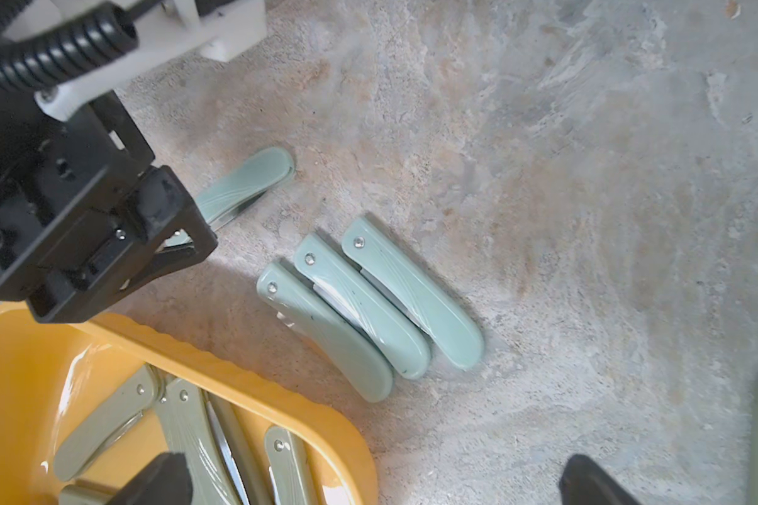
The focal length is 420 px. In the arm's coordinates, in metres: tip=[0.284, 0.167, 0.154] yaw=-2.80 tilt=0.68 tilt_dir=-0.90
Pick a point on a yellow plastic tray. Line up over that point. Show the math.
Yellow plastic tray: at (33, 374)
Spot straight below the gripper: (438, 372)
Offset right in the image ~ -0.253 m
Offset up in the image ~ -0.009 m
Image right, in the arm's axes = (cos(yaw), sin(yaw)) = (cos(-2.80), sin(-2.80)) = (-0.942, -0.335)
Image up, in the arm's axes = (-sin(yaw), cos(yaw)) = (0.335, -0.942)
Move = offset right * image right + offset up * image up = -0.253 * (-0.942, -0.335) + (-0.009) * (0.335, -0.942) = (0.235, 0.093) m
Goal = tip + move = (0.284, 0.167) + (0.235, 0.093) = (0.519, 0.260) m
Length of the move = sqrt(0.235**2 + 0.093**2) = 0.253 m
Lined up already (within 0.02 m)? 0.253 >= 0.02, so no
